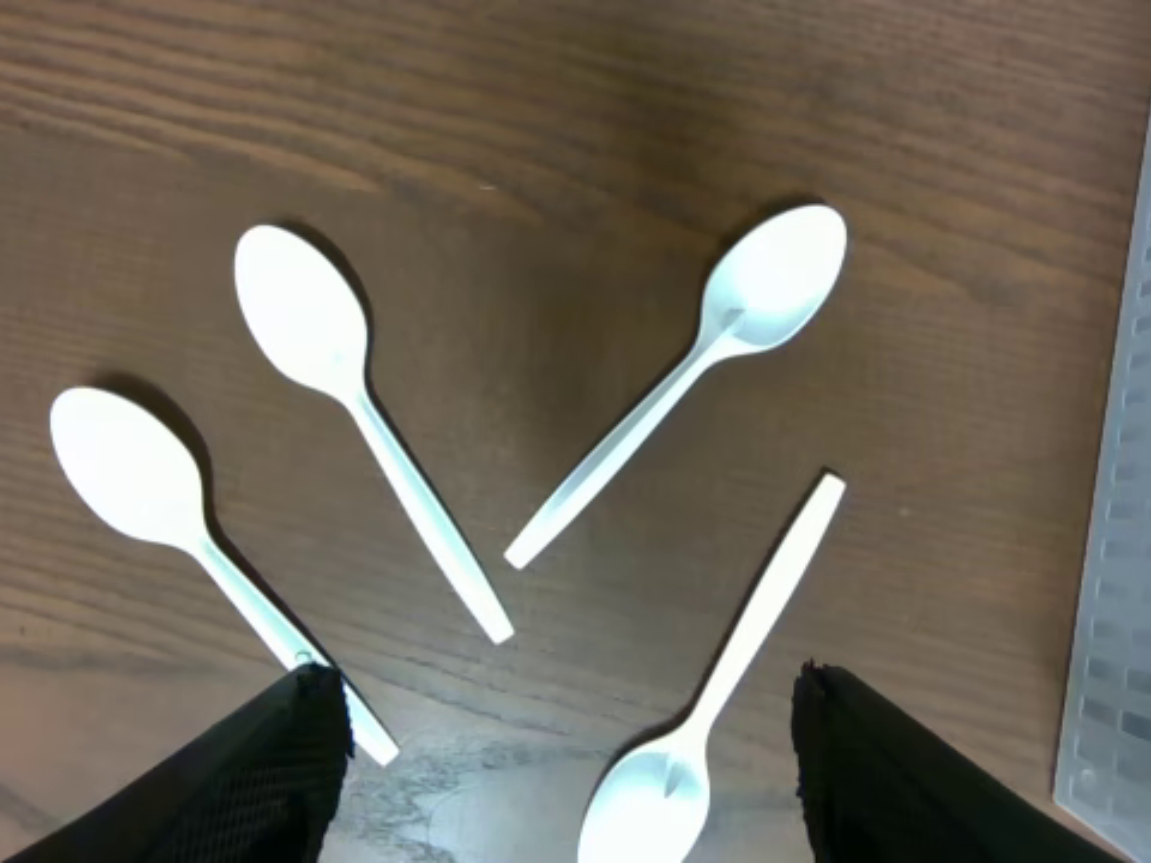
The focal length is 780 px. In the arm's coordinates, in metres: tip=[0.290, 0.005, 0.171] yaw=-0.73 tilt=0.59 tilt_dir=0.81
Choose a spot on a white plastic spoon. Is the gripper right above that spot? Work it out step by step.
White plastic spoon: at (303, 312)
Going straight down, the gripper lands at: (548, 596)
Offset right in the image ≈ -0.088 m
Offset up in the image ≈ 0.098 m
Image right, in the arm's axes = (cos(yaw), sin(yaw)) = (cos(-0.73), sin(-0.73)) = (0.745, -0.667)
Image up, in the arm's axes = (-sin(yaw), cos(yaw)) = (0.667, 0.745)
Move = offset right · image right + offset up · image up = -0.088 · (0.745, -0.667) + 0.098 · (0.667, 0.745) = (0.000, 0.132) m
Target = tip + move = (0.290, 0.005) + (0.000, 0.132) = (0.290, 0.137) m
Distance to move = √(0.000² + 0.132²) = 0.132 m
Lined up (within 0.02 m)? 0.132 ≥ 0.02, so no
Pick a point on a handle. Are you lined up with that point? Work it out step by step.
Handle: at (420, 502)
Going straight down, the gripper lands at: (548, 596)
Offset right in the image ≈ -0.046 m
Offset up in the image ≈ 0.033 m
Image right, in the arm's axes = (cos(yaw), sin(yaw)) = (cos(-0.73), sin(-0.73)) = (0.745, -0.667)
Image up, in the arm's axes = (-sin(yaw), cos(yaw)) = (0.667, 0.745)
Move = offset right · image right + offset up · image up = -0.046 · (0.745, -0.667) + 0.033 · (0.667, 0.745) = (-0.012, 0.055) m
Target = tip + move = (0.290, 0.005) + (-0.012, 0.055) = (0.278, 0.060) m
Distance to move = √((-0.012)² + 0.055²) = 0.056 m
Lined up (within 0.02 m)? 0.056 ≥ 0.02, so no
